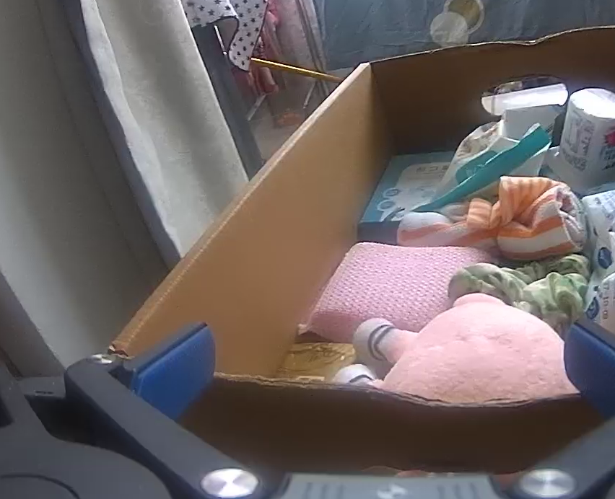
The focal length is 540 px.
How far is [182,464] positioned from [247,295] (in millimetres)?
236

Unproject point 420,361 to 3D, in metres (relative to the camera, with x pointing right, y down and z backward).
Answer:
(0.044, 0.045, -0.211)

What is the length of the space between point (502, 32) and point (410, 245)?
1363 mm

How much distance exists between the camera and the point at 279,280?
333mm

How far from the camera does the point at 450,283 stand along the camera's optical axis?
0.299 metres

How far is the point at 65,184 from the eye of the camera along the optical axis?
562 millimetres

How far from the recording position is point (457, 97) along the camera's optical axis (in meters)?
0.467

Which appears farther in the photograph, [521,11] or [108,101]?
[521,11]

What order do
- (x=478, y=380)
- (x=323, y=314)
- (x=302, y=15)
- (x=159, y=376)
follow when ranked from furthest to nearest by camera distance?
(x=302, y=15) > (x=323, y=314) > (x=478, y=380) > (x=159, y=376)

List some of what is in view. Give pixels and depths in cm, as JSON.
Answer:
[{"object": "white cylinder", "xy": [595, 132], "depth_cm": 33.8}, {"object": "teal-and-white flat box", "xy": [407, 186], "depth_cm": 44.0}, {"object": "pink plush", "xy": [479, 355], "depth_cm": 19.7}, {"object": "cardboard box", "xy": [255, 258], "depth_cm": 31.5}, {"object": "green floral scrunchie-like cloth", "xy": [522, 283], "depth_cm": 28.8}, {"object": "orange-striped sock roll", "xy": [530, 211], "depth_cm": 31.7}]

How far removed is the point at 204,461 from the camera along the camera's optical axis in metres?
0.068

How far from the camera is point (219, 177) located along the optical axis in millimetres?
827

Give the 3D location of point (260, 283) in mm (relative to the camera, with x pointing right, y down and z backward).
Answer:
(-27, 20, -315)

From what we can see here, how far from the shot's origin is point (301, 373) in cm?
30.7

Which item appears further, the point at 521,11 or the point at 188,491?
the point at 521,11

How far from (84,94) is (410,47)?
1272 mm

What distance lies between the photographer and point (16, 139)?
0.493 meters

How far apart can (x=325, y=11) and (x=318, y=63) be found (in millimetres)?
182
